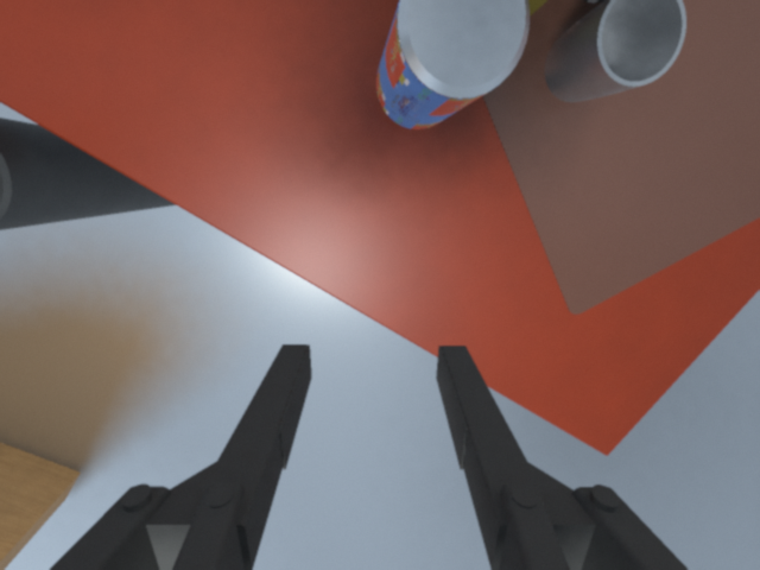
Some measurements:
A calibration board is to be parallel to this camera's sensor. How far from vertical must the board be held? 73°
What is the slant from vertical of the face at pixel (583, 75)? 2°
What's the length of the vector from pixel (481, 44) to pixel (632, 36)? 0.177 m
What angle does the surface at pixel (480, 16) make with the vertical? 90°
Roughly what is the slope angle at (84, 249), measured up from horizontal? 0°
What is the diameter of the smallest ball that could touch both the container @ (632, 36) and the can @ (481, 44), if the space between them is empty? 0.070 m
